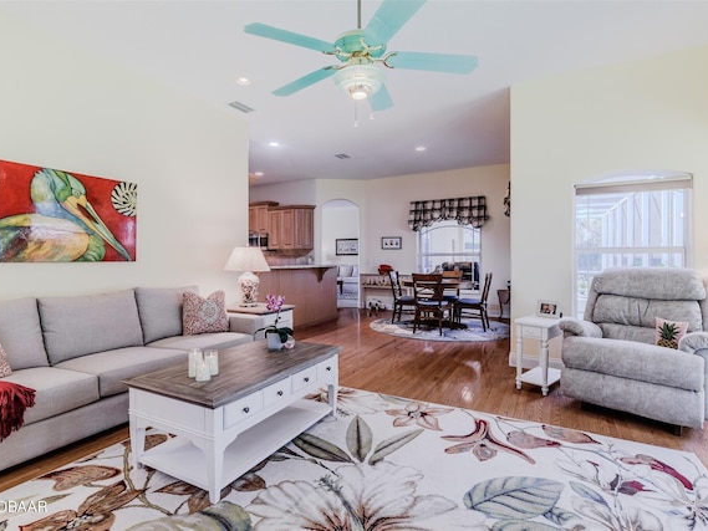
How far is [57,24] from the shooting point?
276cm

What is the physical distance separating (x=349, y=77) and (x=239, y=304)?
117 inches

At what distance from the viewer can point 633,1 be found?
2.67 m

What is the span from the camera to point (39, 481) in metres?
1.94

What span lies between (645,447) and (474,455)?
111 centimetres

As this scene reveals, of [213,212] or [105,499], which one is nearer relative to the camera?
[105,499]

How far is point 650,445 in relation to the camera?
2407 mm

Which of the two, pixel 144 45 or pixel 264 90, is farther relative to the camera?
pixel 264 90

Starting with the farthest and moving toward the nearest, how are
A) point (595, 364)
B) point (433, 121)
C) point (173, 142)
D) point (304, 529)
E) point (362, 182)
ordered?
point (362, 182) > point (433, 121) > point (173, 142) > point (595, 364) > point (304, 529)

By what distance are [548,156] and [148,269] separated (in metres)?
4.20

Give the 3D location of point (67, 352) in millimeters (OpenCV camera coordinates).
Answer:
(-2068, 628, 2641)

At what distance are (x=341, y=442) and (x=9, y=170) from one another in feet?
9.88

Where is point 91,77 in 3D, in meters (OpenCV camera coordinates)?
(-2.24, -1.60, 3.12)

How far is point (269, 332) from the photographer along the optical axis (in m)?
2.61

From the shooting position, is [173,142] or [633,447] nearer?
[633,447]

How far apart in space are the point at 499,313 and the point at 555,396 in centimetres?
428

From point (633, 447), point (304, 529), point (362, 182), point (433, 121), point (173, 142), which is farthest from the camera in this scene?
point (362, 182)

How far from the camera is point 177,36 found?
9.65 ft

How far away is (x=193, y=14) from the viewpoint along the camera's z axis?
105 inches

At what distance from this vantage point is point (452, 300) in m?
5.77

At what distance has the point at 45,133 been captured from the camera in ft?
9.31

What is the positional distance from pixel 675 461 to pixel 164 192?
14.9 feet

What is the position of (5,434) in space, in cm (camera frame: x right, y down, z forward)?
(-179, 87, 187)
